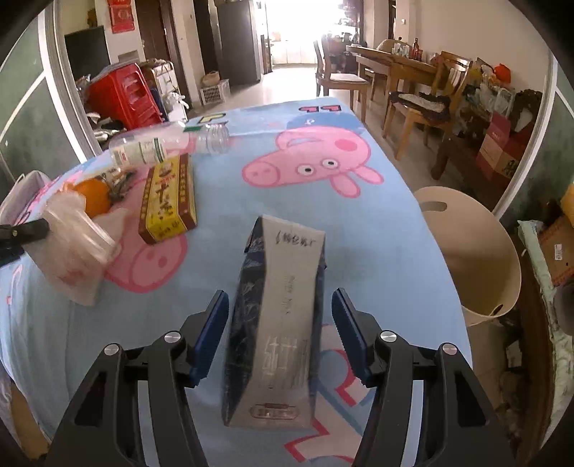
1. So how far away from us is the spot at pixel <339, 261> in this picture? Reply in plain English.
Estimated at 17.3 cm.
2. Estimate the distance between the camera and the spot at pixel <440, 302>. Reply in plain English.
I'd say 13.8 cm.
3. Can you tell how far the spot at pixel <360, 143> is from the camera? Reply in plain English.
The camera is 27.0 cm from the spot at pixel <360, 143>.
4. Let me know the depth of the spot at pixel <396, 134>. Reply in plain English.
That's 168.5 cm.
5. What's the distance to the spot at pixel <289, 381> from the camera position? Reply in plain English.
That's 9.4 cm.
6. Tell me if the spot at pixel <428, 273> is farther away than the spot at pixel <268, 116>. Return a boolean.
false
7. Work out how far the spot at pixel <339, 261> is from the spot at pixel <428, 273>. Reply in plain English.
About 8.0 cm, straight-line.
